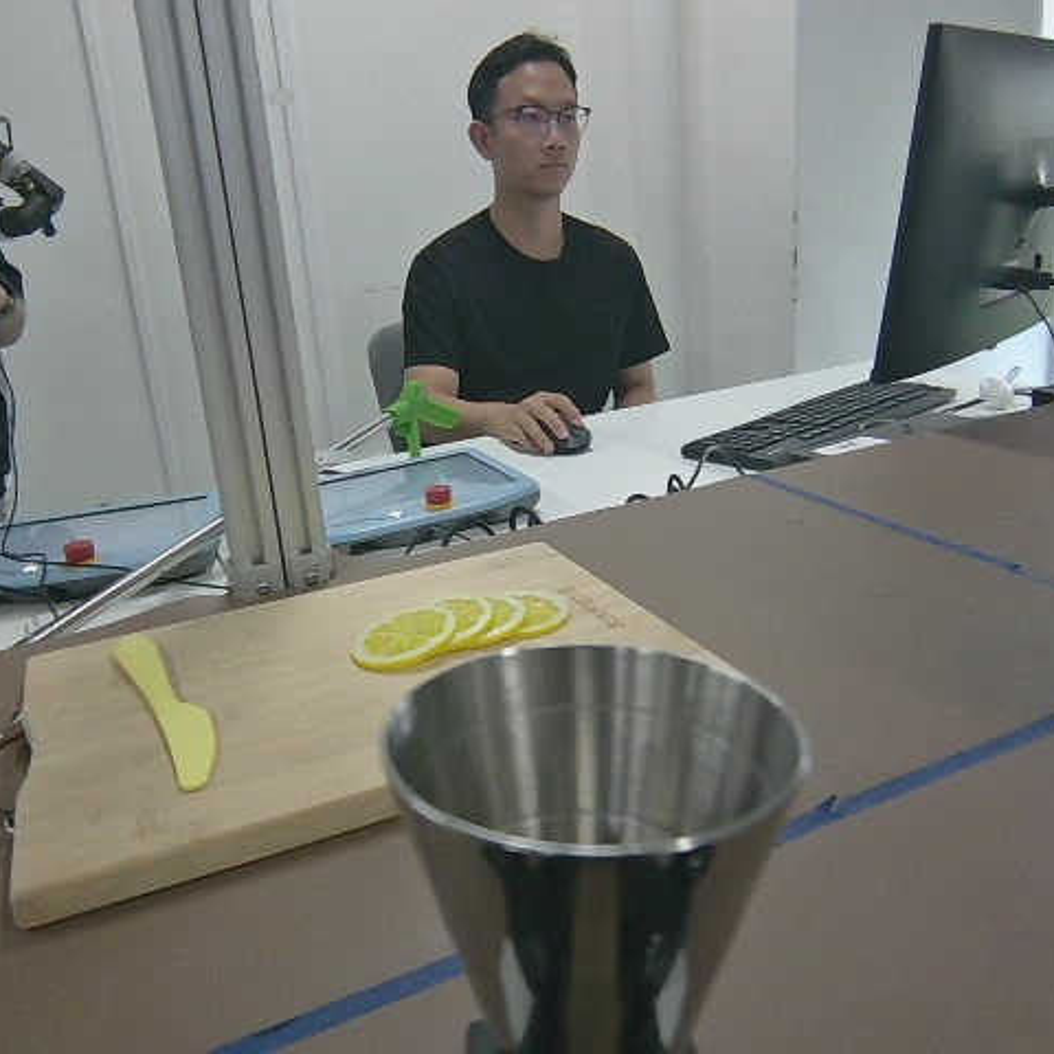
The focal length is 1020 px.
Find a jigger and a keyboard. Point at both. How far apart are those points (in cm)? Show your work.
Jigger: at (640, 872), depth ≈ 18.0 cm
Keyboard: at (864, 405), depth ≈ 140.1 cm
Difference in the image plane ≈ 52.3 cm
Depth difference = 140.1 - 18.0 = 122.1 cm
Total distance = sqrt(difference in the image plane^2 + depth difference^2) = sqrt(52.3^2 + 122.1^2) = 132.8 cm
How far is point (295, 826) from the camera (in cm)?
41.8
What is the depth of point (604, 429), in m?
1.484
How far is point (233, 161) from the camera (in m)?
0.602
